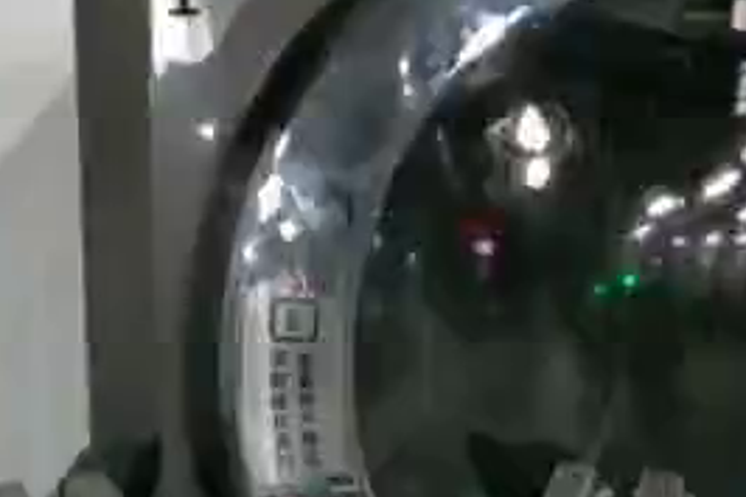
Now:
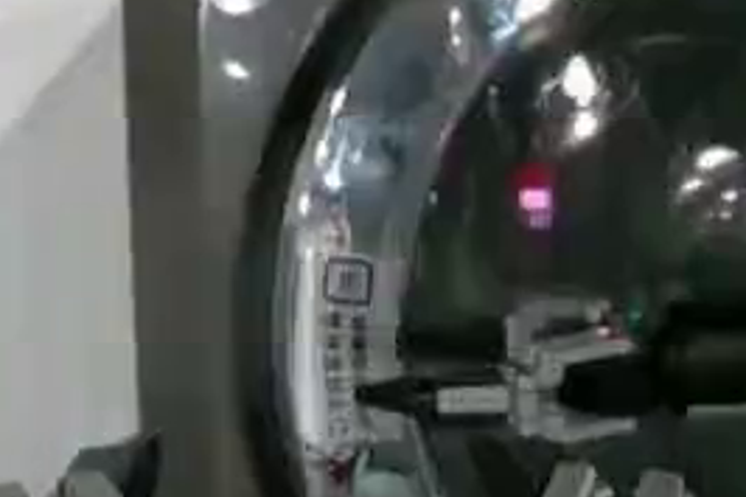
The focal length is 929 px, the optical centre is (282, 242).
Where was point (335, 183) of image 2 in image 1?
[286, 228]
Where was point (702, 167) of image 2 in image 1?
[649, 212]
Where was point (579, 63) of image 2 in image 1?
[522, 109]
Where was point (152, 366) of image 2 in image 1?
[102, 411]
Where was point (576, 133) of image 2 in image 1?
[522, 178]
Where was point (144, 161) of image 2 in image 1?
[95, 207]
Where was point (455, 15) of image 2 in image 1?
[404, 64]
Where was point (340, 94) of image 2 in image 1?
[284, 140]
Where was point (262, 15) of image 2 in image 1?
[210, 64]
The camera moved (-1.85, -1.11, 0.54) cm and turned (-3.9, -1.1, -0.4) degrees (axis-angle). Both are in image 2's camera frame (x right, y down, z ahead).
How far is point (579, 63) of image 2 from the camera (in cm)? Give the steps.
In image 1: (522, 109)
Lens distortion: small
With the camera's turn undone = (522, 109) rotated by (3.9, 1.1, 0.4) degrees = (545, 45)
Parallax in x = 545 - 579 = -34 px
Pixels from centre = 545 - 282 = 263 px
Depth = (focal length × move right - pixels from centre × move ahead) / parallax = (929 × (-1.85) - 263 × 0.54) / (-34) = (-1718.65 - 142.02) / (-34) = -1860.67 / (-34) = 54.7 cm
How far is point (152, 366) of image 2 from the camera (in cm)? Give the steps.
In image 1: (102, 411)
Lens distortion: small
With the camera's turn undone = (102, 411) rotated by (3.9, 1.1, 0.4) degrees = (121, 345)
Parallax in x = 121 - 152 = -31 px
Pixels from centre = 121 - 282 = -161 px
Depth = (focal length × move right - pixels from centre × move ahead) / parallax = (929 × (-1.85) - (-161) × 0.54) / (-31) = (-1718.65 - (-86.94)) / (-31) = -1631.71 / (-31) = 52.6 cm
